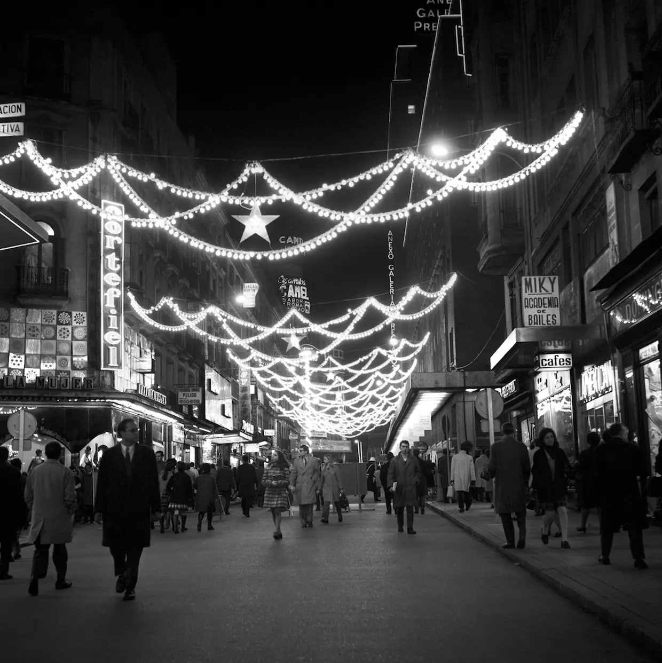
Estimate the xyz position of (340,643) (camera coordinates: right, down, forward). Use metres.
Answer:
(0.07, 2.24, 6.68)

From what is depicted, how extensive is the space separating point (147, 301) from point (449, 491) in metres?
16.6

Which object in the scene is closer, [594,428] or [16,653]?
[16,653]

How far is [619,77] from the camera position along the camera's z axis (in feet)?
56.7

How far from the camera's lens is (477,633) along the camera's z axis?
697 centimetres

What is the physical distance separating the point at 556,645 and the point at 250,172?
1490cm

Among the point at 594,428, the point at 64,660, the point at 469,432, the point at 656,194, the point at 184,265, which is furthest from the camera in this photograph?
the point at 184,265

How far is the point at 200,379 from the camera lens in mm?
52281

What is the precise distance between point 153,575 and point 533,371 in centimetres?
1751

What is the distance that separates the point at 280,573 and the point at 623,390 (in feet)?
29.3

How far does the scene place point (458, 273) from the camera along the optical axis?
142 feet

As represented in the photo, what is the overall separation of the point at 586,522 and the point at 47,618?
1057 cm

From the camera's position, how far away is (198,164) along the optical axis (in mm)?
57125

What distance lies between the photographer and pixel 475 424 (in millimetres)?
40125

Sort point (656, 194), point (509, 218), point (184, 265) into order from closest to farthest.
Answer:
point (656, 194) < point (509, 218) < point (184, 265)

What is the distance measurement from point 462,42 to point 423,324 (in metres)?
28.4

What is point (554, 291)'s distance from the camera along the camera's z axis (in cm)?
2142

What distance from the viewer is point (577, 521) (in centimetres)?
1831

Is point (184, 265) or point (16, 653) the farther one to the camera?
point (184, 265)

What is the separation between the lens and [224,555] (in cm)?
1399

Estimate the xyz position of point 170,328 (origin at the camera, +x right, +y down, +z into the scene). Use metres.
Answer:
(-6.36, -0.14, 36.97)

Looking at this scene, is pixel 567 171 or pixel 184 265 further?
pixel 184 265

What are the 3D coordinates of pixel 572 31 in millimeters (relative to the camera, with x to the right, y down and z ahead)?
(5389, -6702, 20859)
